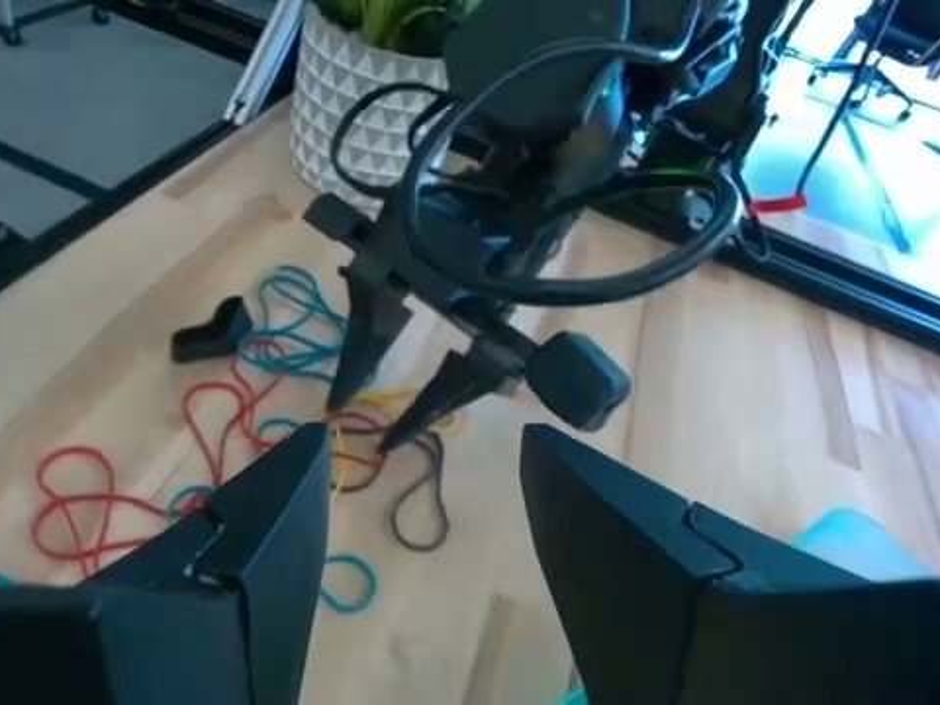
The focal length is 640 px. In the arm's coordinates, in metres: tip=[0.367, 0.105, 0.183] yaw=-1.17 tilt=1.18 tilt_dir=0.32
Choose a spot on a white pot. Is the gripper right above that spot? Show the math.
White pot: pixel (347, 67)
Going straight down, the gripper lands: below the picture
Offset right in the picture ≈ -0.020 m
Offset up in the picture ≈ 0.381 m
Picture right, in the arm's axes = (cos(yaw), sin(yaw)) = (cos(-1.17), sin(-1.17)) = (0.390, -0.921)
Picture up, in the arm's axes = (-sin(yaw), cos(yaw)) = (0.921, 0.390)
Move = offset right * picture right + offset up * picture up = -0.020 * (0.390, -0.921) + 0.381 * (0.921, 0.390) = (0.343, 0.167) m
Goal = tip + move = (0.367, 0.105) + (0.343, 0.167) = (0.710, 0.272) m
Distance to move = sqrt(0.343^2 + 0.167^2) = 0.381 m
Lined up (within 0.02 m)? 0.381 >= 0.02, so no
